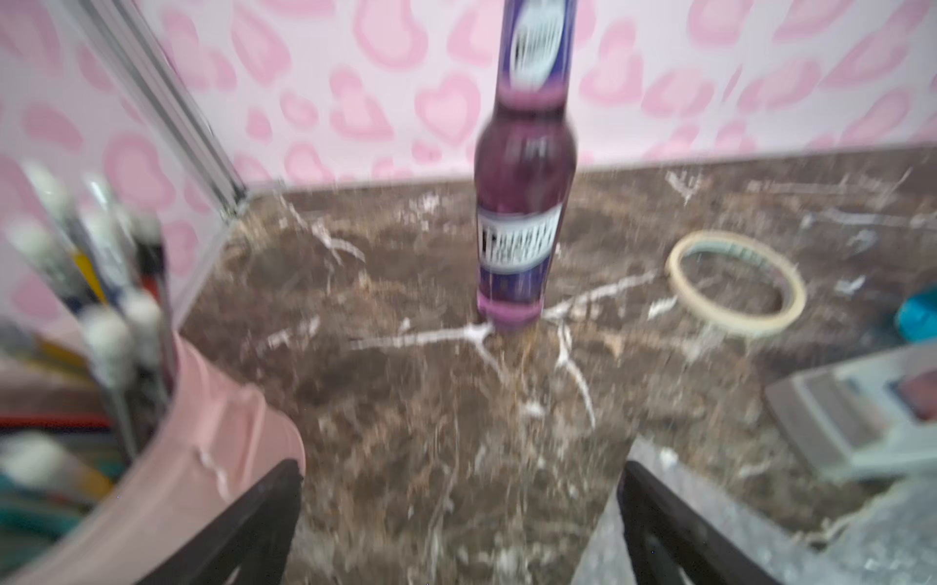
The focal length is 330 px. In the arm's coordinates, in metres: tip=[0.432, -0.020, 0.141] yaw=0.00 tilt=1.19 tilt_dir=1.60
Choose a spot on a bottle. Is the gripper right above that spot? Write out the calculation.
Bottle: at (525, 151)
Spot straight below the gripper: (469, 534)
Error right in the picture ≈ 0.032 m
Error up in the picture ≈ 0.119 m
Picture right, in the arm's axes = (cos(yaw), sin(yaw)) = (cos(0.00), sin(0.00)) = (1.000, 0.000)
Picture up, in the arm's axes = (-sin(yaw), cos(yaw)) = (0.000, 1.000)
Move = error right × picture right + error up × picture up = 0.032 × (1.000, 0.000) + 0.119 × (0.000, 1.000) = (0.032, 0.119) m
New position = tip + move = (0.432, -0.020) + (0.032, 0.119) = (0.464, 0.099) m
Distance to move = √(0.032² + 0.119²) = 0.123 m
Lined up (within 0.02 m)? 0.123 ≥ 0.02, so no
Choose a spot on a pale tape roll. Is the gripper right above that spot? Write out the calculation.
Pale tape roll: at (720, 242)
Spot straight below the gripper: (469, 534)
Error right in the picture ≈ 0.226 m
Error up in the picture ≈ 0.196 m
Picture right, in the arm's axes = (cos(yaw), sin(yaw)) = (cos(0.00), sin(0.00)) = (1.000, 0.000)
Picture up, in the arm's axes = (-sin(yaw), cos(yaw)) = (0.000, 1.000)
Move = error right × picture right + error up × picture up = 0.226 × (1.000, 0.000) + 0.196 × (0.000, 1.000) = (0.226, 0.196) m
New position = tip + move = (0.432, -0.020) + (0.226, 0.196) = (0.658, 0.176) m
Distance to move = √(0.226² + 0.196²) = 0.299 m
Lined up (within 0.02 m)? 0.299 ≥ 0.02, so no
